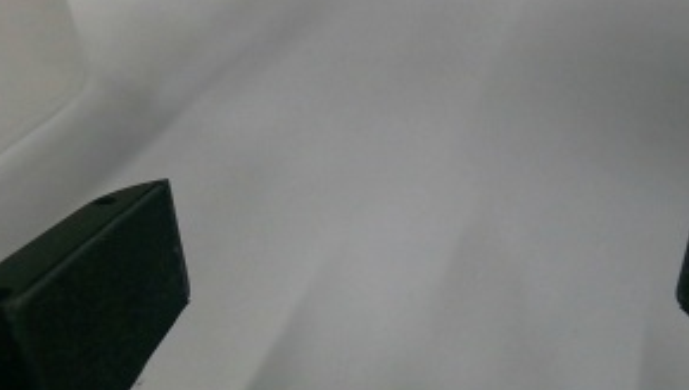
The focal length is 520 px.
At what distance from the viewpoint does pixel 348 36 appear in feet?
0.72

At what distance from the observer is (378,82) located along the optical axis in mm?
202

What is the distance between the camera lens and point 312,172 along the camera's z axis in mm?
174

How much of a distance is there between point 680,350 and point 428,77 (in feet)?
0.42

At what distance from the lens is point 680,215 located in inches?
6.39

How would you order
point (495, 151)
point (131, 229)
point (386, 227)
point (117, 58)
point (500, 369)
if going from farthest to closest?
point (117, 58) → point (495, 151) → point (386, 227) → point (500, 369) → point (131, 229)

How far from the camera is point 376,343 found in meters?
0.14

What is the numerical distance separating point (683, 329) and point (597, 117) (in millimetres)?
87

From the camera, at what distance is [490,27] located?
22.5 centimetres

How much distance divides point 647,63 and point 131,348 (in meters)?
0.23

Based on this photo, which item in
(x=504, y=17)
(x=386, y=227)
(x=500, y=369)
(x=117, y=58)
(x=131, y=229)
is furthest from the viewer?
(x=504, y=17)

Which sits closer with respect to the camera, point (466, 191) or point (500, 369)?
point (500, 369)

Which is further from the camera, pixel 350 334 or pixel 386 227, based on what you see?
pixel 386 227

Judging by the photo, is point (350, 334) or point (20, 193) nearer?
point (350, 334)

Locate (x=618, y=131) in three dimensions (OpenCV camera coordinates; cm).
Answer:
(10.4, -2.4, 18.6)

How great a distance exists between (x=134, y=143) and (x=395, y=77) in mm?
97

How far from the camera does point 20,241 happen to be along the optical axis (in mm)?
156

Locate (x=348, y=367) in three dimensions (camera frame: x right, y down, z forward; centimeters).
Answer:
(0.1, 4.4, 13.2)

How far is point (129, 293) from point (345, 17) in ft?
0.59

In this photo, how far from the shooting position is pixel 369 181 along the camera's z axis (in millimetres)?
171

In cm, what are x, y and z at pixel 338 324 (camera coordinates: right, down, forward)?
(-0.1, 3.5, 14.0)

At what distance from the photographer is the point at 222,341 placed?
0.14 meters

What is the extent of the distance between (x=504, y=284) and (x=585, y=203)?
0.04 meters
